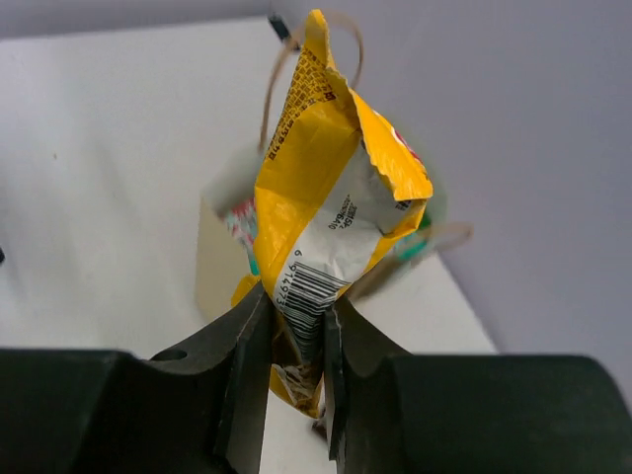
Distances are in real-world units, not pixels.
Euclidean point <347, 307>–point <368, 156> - 42mm
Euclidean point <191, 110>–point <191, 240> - 249mm
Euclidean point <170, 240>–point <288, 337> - 472mm
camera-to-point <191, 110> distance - 656mm
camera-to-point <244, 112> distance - 683mm
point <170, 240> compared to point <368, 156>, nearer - point <368, 156>
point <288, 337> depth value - 117mm
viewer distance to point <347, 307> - 109mm
